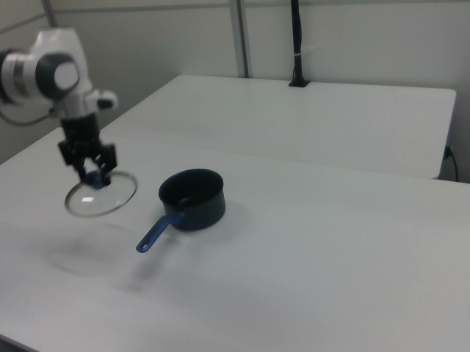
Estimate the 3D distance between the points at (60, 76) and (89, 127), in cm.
15.5
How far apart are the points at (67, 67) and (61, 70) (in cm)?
2.0
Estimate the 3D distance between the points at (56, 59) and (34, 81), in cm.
6.0
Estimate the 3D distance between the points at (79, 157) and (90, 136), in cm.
7.6
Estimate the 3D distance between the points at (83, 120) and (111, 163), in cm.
11.7
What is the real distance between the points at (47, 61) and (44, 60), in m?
0.006
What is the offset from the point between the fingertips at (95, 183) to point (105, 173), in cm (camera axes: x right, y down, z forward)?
3.4, -2.4, -3.9
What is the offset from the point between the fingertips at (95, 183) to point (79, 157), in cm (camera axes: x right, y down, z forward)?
-2.6, -6.1, -3.6
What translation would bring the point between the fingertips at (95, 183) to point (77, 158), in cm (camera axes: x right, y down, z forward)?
-2.9, -5.7, -4.0
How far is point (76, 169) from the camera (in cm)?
103.4
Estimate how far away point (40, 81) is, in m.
0.80
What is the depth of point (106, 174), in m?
1.01
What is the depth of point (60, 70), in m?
0.82
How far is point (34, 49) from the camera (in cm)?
82.5
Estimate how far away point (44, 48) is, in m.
0.82
